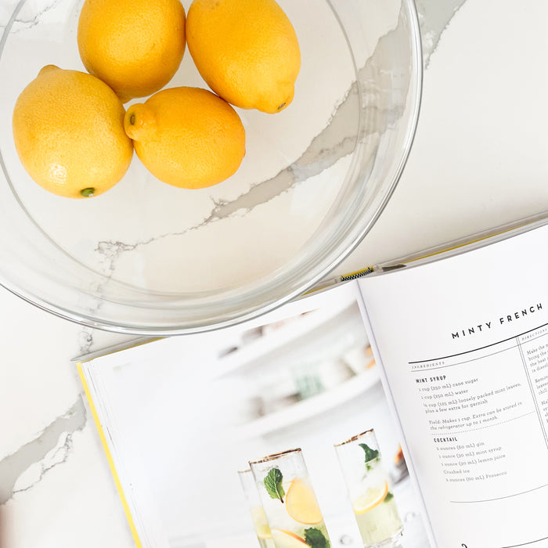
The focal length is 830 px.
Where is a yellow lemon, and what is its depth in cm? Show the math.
Location: (70, 134)
Edge pixels: (41, 71), (100, 193)
Size in the image = √((100 - 41)² + (193 - 71)²) = 136 px
True size ≈ 7.8 cm
Distance = focal length × true size / size in the image = 830 × 7.8 / 136 = 47.6 cm
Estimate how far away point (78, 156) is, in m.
0.474
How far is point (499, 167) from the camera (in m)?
0.603
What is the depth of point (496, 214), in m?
0.607
